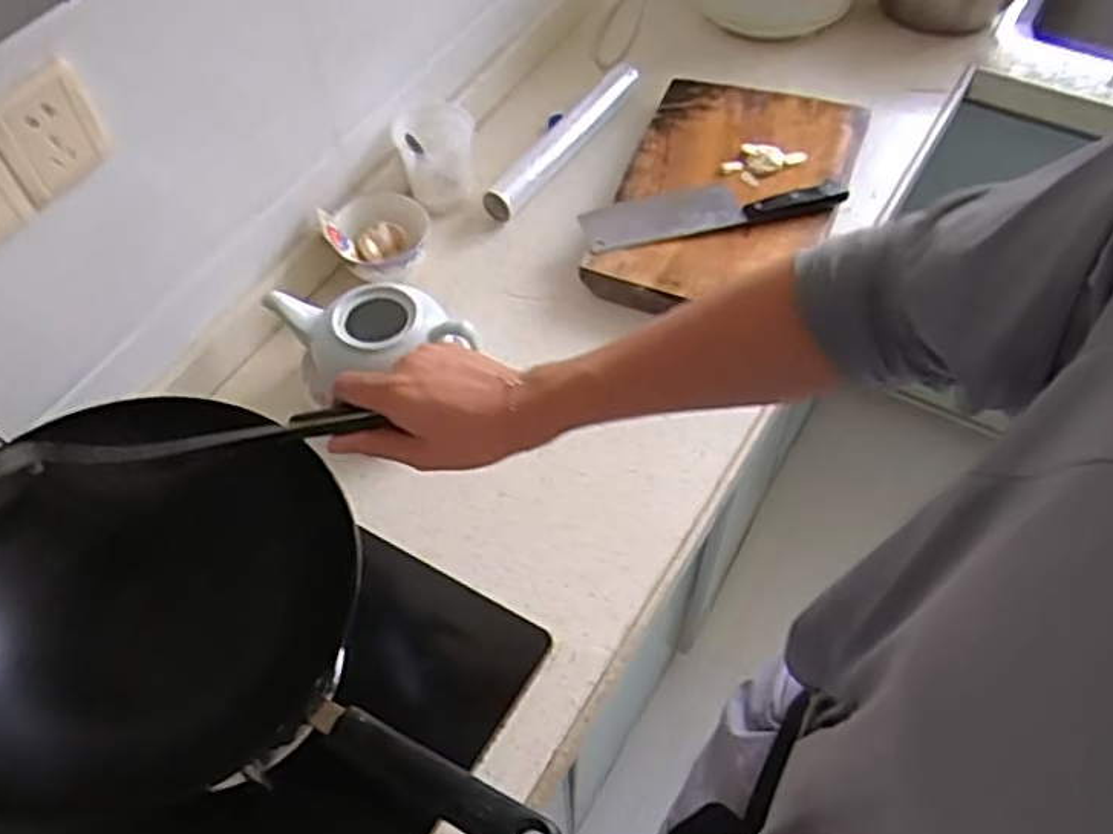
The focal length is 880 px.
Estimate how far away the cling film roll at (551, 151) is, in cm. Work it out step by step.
Edges: (488, 215), (637, 67)
Physical size ≈ 26.9 cm
Size in pixels = √((637 - 488)² + (215 - 67)²) = 210 px
Depth = focal length · physical size / size in pixels = 880 · 26.9 / 210 = 112.7 cm
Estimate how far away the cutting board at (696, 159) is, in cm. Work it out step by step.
Edges: (766, 89), (658, 313)
Physical size ≈ 29.8 cm
Size in pixels = √((766 - 658)² + (313 - 89)²) = 249 px
Depth = focal length · physical size / size in pixels = 880 · 29.8 / 249 = 105.3 cm
